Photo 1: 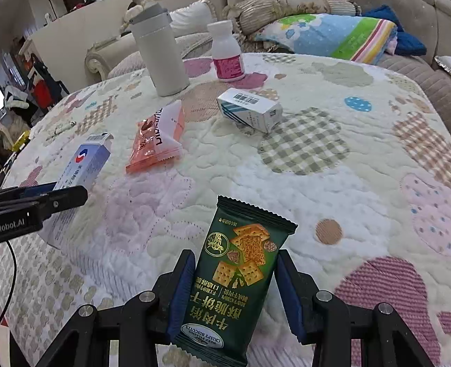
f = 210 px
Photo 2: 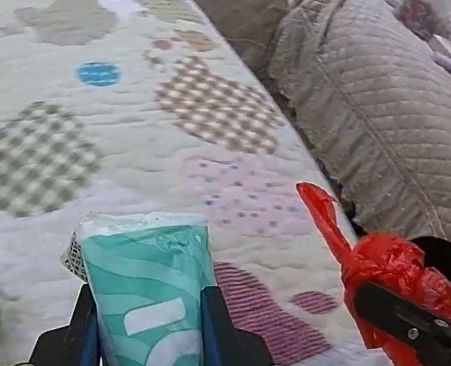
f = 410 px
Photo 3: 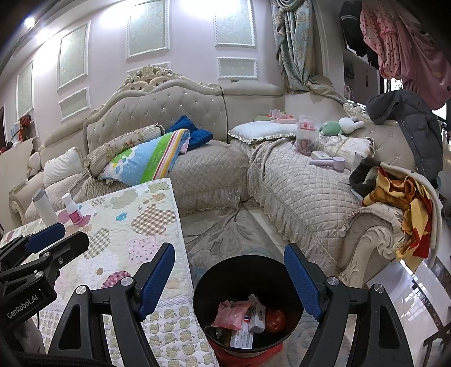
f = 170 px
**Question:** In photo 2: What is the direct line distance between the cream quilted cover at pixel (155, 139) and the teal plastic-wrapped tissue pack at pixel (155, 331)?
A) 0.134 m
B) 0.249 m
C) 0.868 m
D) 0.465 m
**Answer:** B

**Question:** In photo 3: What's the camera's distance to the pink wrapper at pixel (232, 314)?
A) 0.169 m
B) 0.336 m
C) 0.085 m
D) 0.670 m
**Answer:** B

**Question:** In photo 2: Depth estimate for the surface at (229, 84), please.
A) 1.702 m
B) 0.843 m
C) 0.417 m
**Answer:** C

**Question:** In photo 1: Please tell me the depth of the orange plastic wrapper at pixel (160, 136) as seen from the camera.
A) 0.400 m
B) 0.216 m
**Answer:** B

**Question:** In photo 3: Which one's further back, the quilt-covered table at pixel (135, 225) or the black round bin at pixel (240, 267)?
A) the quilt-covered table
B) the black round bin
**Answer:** A

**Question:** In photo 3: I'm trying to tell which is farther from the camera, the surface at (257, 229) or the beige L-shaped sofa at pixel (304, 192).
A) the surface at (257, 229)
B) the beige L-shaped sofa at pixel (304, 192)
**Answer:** A

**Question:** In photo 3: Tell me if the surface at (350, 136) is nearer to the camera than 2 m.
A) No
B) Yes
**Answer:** B

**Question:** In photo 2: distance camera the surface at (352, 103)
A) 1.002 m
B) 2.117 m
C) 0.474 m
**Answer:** A

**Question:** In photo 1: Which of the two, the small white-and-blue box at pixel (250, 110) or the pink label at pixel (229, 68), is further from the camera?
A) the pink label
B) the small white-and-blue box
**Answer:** A

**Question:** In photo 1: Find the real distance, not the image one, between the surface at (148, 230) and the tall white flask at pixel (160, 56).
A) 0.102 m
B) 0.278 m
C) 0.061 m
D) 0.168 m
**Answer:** B

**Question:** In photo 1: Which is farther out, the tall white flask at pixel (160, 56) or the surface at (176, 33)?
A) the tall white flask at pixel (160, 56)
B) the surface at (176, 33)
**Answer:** B

